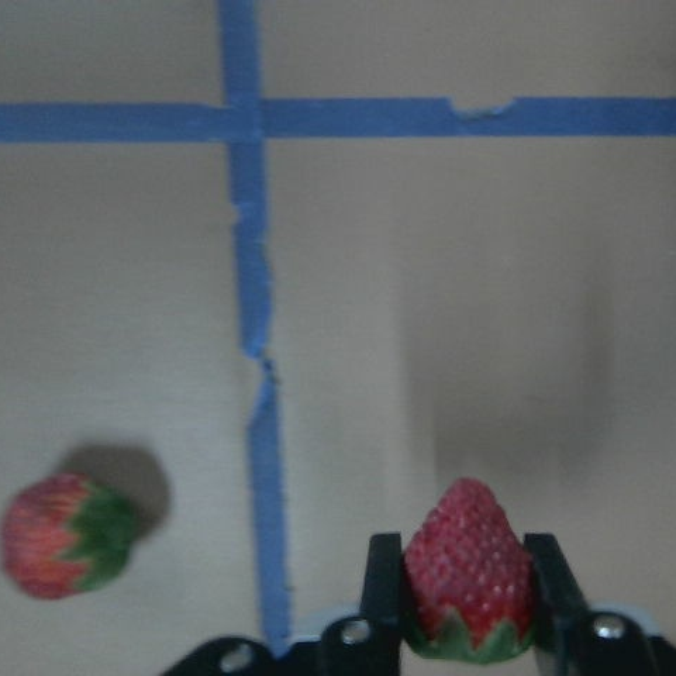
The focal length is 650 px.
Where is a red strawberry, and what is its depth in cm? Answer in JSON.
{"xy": [465, 559], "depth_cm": 13.3}
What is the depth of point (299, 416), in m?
0.186
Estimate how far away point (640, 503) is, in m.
0.192
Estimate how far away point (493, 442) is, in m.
0.188
